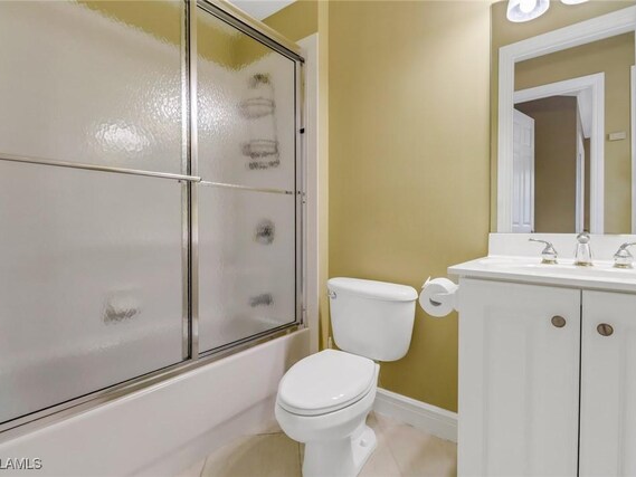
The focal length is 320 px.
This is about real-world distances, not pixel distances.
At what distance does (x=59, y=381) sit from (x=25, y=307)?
313 millimetres

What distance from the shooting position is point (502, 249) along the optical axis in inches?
51.2

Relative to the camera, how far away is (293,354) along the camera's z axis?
1.76 m

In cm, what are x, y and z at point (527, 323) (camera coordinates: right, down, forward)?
(56, 23, 84)

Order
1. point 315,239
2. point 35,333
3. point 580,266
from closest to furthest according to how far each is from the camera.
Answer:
point 580,266, point 35,333, point 315,239

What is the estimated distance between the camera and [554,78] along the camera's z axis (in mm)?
1232

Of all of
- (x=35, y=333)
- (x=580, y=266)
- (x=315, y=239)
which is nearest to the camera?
(x=580, y=266)

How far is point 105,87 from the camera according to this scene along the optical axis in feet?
4.32

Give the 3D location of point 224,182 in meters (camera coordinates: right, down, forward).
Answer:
(-0.47, -0.28, 1.60)

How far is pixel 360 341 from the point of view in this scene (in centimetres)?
149

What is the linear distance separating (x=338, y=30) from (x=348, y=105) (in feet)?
1.46

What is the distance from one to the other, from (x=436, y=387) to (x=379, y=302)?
1.65 feet

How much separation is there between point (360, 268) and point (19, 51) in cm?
171

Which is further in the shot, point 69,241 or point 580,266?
point 69,241

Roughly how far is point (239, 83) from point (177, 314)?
1.20 m

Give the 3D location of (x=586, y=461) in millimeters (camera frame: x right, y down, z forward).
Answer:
(664, 553, 779)

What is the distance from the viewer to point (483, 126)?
53.1 inches

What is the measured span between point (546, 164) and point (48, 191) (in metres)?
1.96

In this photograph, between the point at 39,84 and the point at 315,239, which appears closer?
the point at 39,84

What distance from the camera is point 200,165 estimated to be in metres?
1.49

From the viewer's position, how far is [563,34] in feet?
3.93

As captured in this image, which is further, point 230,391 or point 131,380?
point 230,391

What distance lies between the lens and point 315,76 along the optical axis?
1.79m
